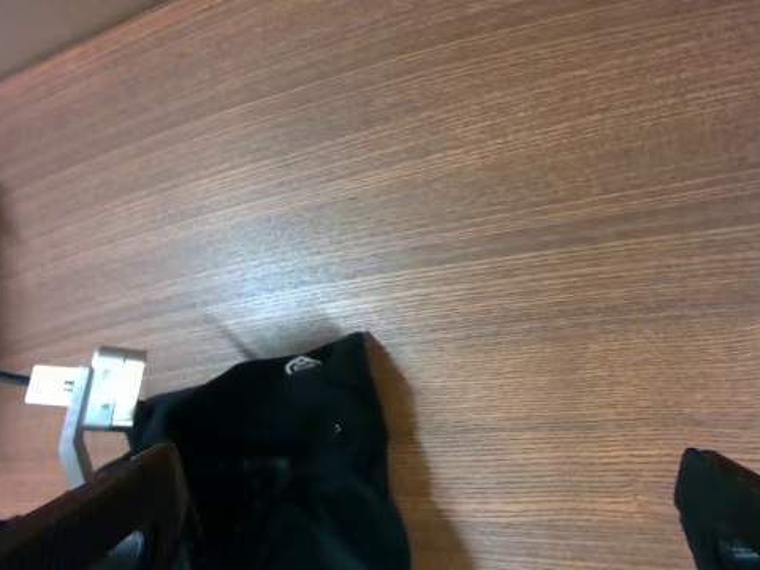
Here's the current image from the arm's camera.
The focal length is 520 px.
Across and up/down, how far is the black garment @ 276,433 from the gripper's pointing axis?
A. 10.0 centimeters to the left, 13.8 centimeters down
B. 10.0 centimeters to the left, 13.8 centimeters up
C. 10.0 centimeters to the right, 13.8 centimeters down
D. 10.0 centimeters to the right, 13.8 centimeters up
A
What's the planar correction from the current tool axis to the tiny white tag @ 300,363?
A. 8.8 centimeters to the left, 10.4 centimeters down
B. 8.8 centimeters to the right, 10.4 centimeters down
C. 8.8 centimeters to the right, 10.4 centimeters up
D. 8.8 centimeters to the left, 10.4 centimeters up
A
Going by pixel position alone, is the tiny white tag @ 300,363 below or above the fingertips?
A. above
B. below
A
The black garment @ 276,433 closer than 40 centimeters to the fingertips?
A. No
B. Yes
B
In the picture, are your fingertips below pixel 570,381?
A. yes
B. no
A
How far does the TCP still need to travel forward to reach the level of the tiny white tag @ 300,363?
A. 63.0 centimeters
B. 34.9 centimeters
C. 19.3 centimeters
C
